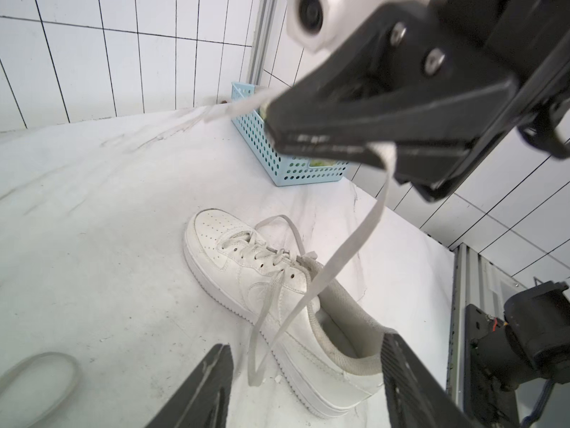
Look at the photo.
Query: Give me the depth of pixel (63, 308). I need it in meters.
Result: 0.239m
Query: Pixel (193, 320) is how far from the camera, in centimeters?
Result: 26.7cm
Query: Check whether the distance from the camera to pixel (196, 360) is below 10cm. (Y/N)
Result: N
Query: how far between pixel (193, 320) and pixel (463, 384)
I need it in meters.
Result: 0.358m
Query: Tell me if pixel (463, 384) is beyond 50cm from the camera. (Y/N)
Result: N
